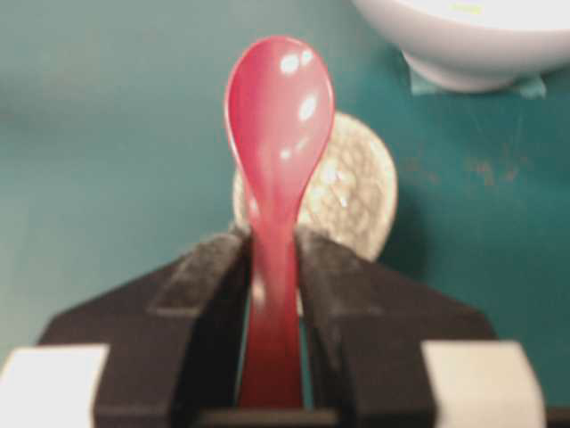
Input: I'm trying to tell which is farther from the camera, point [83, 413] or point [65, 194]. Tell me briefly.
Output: Farther: point [65, 194]
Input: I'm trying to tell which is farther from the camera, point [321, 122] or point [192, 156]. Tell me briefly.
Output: Farther: point [192, 156]
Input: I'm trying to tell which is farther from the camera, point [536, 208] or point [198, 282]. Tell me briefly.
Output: Farther: point [536, 208]
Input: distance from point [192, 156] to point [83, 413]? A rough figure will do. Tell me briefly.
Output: That's roughly 8 inches.
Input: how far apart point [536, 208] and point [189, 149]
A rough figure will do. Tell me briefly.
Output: Roughly 6 inches in a straight line.
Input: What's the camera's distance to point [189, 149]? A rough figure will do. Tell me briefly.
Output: Its depth is about 11 inches.
